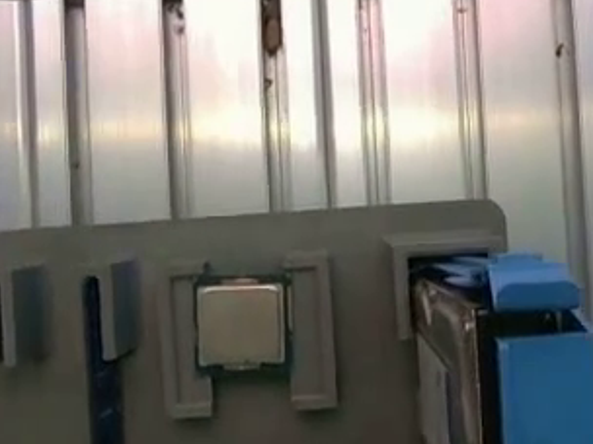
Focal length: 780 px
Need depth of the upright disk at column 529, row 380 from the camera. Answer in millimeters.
Around 140 millimeters.

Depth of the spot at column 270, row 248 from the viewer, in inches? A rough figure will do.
Around 12 inches.

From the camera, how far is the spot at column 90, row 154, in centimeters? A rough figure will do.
Around 32 centimeters.

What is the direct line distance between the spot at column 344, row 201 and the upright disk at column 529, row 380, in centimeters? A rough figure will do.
Around 18 centimeters.

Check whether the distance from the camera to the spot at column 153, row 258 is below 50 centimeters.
Yes.

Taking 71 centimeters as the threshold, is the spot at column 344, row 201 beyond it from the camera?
No.

